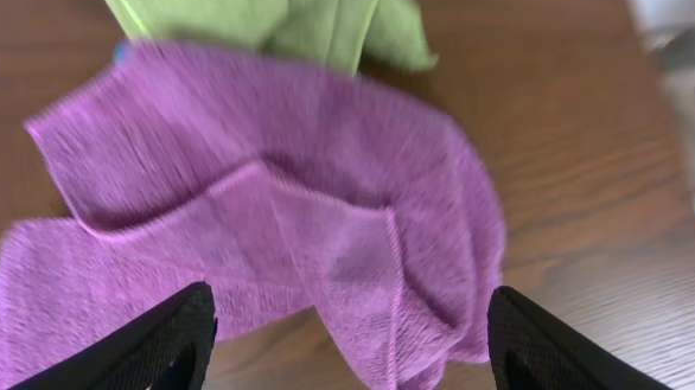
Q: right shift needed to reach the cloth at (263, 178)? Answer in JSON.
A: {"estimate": false}
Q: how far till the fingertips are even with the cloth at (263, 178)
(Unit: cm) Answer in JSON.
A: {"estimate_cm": 11.9}
